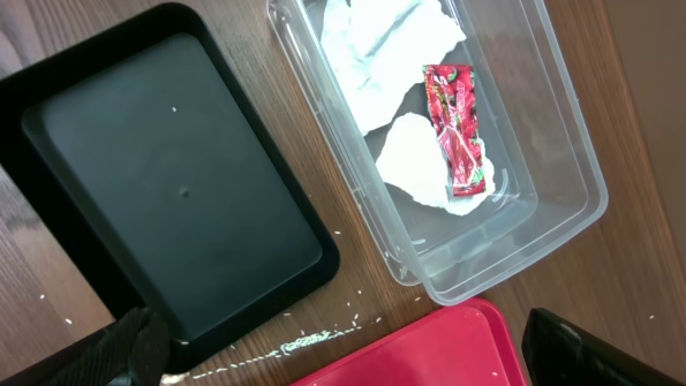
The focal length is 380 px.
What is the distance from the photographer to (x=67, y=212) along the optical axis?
0.32 metres

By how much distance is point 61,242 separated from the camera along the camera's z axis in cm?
29.9

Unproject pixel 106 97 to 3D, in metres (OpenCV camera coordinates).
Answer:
(-0.207, -0.084, 0.326)

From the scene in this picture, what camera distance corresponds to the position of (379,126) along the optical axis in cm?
36.4

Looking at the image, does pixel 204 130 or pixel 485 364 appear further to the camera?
pixel 485 364

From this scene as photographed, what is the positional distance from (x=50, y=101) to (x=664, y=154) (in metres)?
0.67

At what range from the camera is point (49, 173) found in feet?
1.05

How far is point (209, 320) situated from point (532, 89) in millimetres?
377

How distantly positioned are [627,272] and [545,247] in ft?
0.81

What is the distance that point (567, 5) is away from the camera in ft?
1.39

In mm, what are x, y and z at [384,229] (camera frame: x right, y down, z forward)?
(43, 38, 387)

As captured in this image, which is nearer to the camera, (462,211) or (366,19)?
(366,19)

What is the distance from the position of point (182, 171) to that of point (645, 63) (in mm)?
544

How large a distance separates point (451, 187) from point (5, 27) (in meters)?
0.41

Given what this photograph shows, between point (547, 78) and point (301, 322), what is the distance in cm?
32.2

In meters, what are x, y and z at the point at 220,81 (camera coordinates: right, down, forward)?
(-0.113, -0.103, 0.346)

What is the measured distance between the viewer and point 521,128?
0.40 metres

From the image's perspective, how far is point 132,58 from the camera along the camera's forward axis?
0.33 meters

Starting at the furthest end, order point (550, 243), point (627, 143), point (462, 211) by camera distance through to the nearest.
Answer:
point (627, 143) > point (462, 211) > point (550, 243)

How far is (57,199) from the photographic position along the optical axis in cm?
31.6

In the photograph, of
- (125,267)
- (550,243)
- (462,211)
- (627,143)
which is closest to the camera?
(550,243)

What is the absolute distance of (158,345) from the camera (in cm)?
9.2
